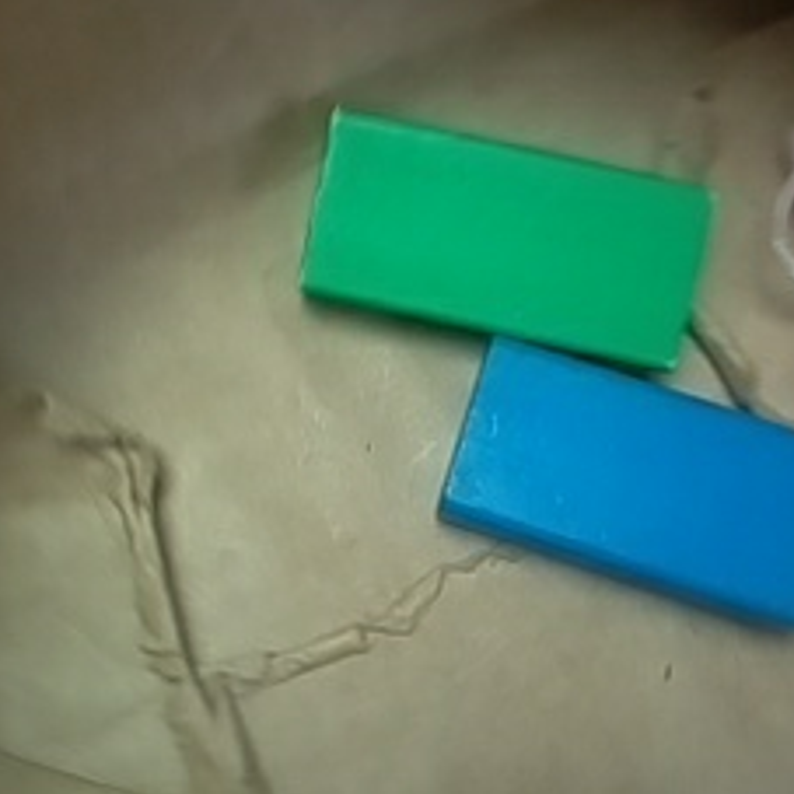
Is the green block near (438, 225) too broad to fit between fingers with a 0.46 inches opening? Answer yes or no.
Yes
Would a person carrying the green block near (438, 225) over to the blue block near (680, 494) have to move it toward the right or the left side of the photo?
Right
